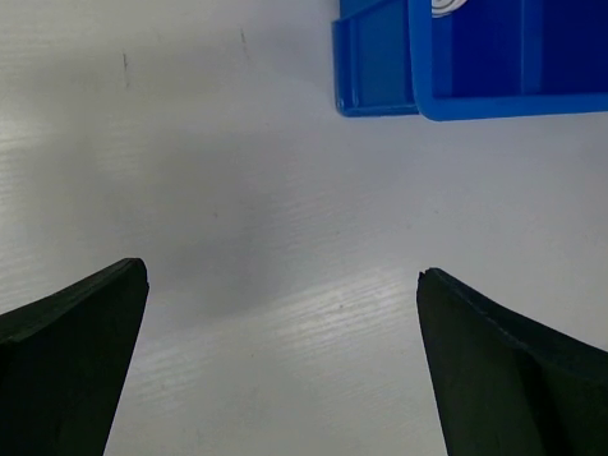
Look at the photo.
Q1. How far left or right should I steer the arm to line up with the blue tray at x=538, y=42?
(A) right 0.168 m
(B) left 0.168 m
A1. A

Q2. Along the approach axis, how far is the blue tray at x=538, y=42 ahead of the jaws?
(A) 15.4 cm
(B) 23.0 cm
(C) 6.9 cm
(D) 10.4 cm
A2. B

